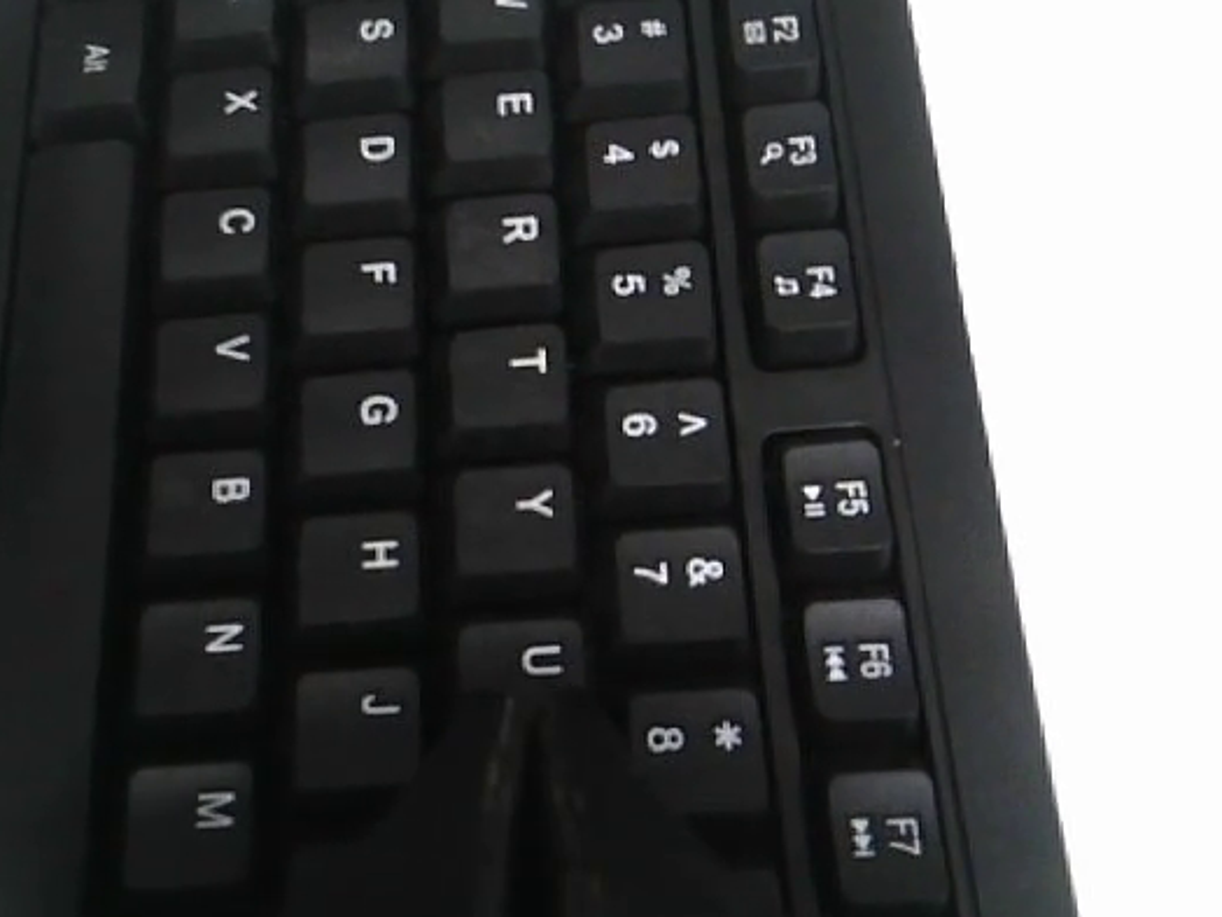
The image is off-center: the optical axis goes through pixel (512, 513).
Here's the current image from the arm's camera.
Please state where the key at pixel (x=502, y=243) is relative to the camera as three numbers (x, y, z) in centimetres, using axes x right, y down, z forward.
(-0.1, -3.5, 14.8)
